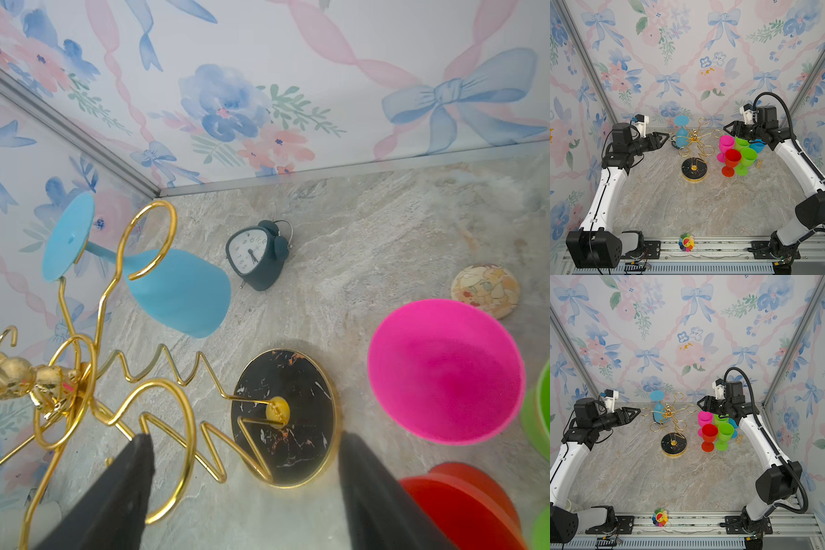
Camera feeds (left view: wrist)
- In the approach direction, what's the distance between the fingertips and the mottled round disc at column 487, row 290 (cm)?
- Looks like 21 centimetres.
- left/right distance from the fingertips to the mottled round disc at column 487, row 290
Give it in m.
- For the mottled round disc at column 487, row 290: 0.26 metres to the right.
